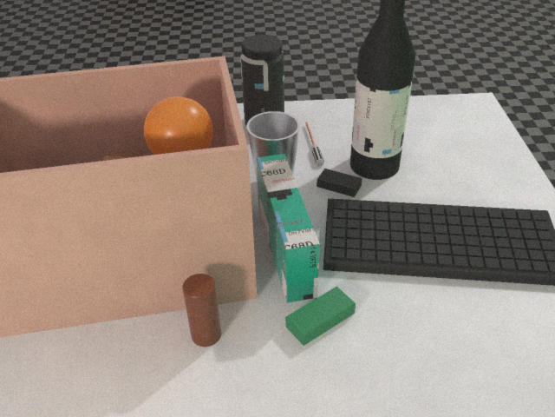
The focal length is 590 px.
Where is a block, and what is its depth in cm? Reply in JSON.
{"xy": [339, 182], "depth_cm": 86.3}
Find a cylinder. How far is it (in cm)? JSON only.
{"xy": [202, 309], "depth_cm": 62.5}
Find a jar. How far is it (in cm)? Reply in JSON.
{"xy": [262, 76], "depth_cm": 91.6}
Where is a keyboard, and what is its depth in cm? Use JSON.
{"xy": [440, 241], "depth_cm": 76.4}
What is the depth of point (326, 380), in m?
0.63
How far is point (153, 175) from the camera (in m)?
0.58
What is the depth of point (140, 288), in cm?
67.2
